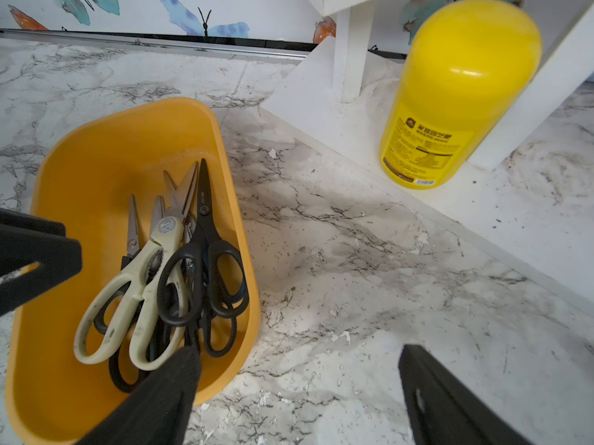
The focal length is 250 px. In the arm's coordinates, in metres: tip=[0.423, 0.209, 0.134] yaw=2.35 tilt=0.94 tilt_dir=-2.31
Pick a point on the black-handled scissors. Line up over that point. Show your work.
Black-handled scissors: pixel (212, 302)
Spot straight below the gripper: (302, 360)
Gap right in the picture ≈ -0.067 m
Gap up in the picture ≈ 0.037 m
Picture right, in the arm's axes = (cos(yaw), sin(yaw)) = (cos(2.35), sin(2.35)) = (-0.703, 0.711)
Picture up, in the arm's axes = (-sin(yaw), cos(yaw)) = (-0.711, -0.703)
Move = gap right · picture right + gap up · picture up = -0.067 · (-0.703, 0.711) + 0.037 · (-0.711, -0.703) = (0.021, -0.074) m
New position = tip + move = (0.423, 0.209) + (0.021, -0.074) = (0.444, 0.135) m
Distance to move = √(0.021² + (-0.074)²) = 0.077 m
Lined up before the move (within 0.02 m)? 0.077 ≥ 0.02, so no
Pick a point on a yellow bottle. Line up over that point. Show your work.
Yellow bottle: pixel (477, 48)
Spot straight below the gripper: (302, 360)
Gap right in the picture ≈ 0.104 m
Gap up in the picture ≈ 0.148 m
Picture right, in the arm's axes = (cos(yaw), sin(yaw)) = (cos(2.35), sin(2.35)) = (-0.703, 0.711)
Picture up, in the arm's axes = (-sin(yaw), cos(yaw)) = (-0.711, -0.703)
Move = gap right · picture right + gap up · picture up = 0.104 · (-0.703, 0.711) + 0.148 · (-0.711, -0.703) = (-0.178, -0.030) m
New position = tip + move = (0.423, 0.209) + (-0.178, -0.030) = (0.245, 0.179) m
Distance to move = √((-0.178)² + (-0.030)²) = 0.181 m
Lined up before the move (within 0.02 m)? 0.181 ≥ 0.02, so no
